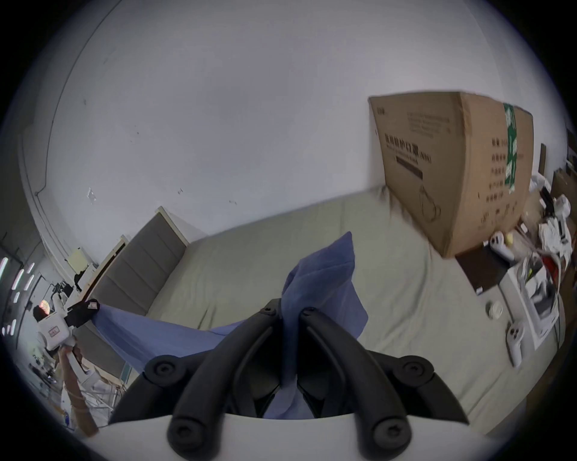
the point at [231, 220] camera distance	110.5 cm
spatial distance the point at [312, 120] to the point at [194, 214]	95.9 cm
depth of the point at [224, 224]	112.2 cm
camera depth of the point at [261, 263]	73.1 cm
